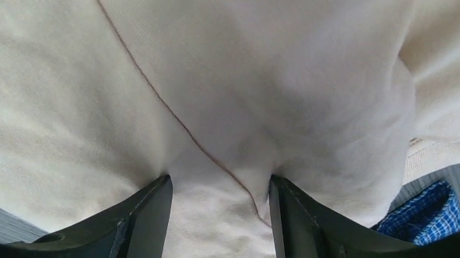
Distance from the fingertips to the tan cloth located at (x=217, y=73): 5.6 cm.
